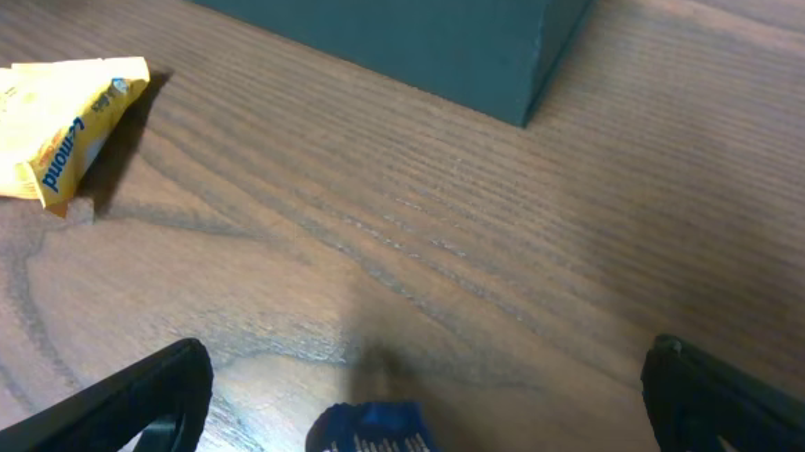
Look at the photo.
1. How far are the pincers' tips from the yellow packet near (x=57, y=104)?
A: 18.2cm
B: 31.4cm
A
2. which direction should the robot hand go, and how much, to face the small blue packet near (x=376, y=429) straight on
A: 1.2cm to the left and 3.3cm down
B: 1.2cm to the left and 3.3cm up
A
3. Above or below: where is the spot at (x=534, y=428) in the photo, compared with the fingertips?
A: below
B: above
A
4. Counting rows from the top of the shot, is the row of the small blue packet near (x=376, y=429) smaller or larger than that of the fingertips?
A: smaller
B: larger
B
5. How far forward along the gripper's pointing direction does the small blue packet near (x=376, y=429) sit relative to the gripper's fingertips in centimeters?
1.2cm.
